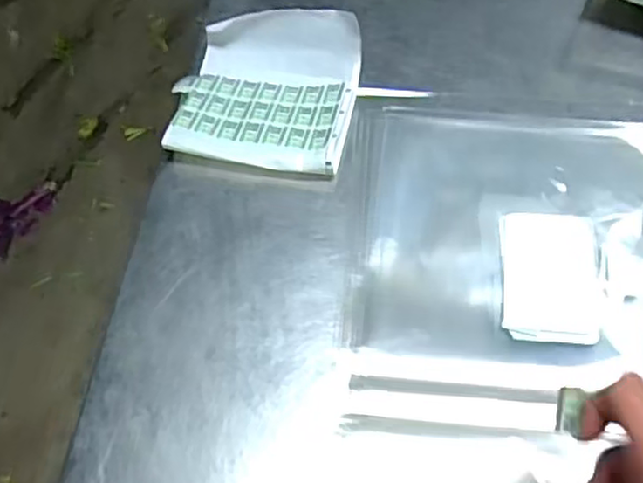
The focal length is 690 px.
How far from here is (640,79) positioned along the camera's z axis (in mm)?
616

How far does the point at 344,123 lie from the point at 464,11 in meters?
0.197

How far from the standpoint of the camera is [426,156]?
1.892ft

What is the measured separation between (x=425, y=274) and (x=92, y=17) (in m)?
1.646

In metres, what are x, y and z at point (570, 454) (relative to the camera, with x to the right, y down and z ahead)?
(0.152, 0.130, 0.417)

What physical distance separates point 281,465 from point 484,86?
0.382 m

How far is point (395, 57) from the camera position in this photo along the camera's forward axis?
25.38 inches

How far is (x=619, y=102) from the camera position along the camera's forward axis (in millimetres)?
603

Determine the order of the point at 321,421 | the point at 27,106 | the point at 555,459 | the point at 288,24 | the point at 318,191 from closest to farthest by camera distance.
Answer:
the point at 555,459
the point at 321,421
the point at 318,191
the point at 288,24
the point at 27,106

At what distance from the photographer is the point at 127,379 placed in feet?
1.607

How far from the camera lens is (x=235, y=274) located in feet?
1.744

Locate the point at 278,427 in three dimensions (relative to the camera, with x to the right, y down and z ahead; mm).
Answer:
(-29, 127, 464)

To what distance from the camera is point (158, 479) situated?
45.2 cm

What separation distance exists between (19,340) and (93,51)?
0.814 meters

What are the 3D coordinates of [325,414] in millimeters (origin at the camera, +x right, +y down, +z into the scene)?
(3, 118, 464)

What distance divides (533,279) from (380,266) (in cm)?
11.1

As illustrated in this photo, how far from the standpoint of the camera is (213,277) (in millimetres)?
533

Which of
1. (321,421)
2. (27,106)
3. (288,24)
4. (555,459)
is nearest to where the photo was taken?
(555,459)

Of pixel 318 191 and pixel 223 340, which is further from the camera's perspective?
pixel 318 191

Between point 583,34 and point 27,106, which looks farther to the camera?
point 27,106

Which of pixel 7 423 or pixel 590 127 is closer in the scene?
pixel 590 127

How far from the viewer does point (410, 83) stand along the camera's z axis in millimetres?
630

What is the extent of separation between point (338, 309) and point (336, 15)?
0.276 metres
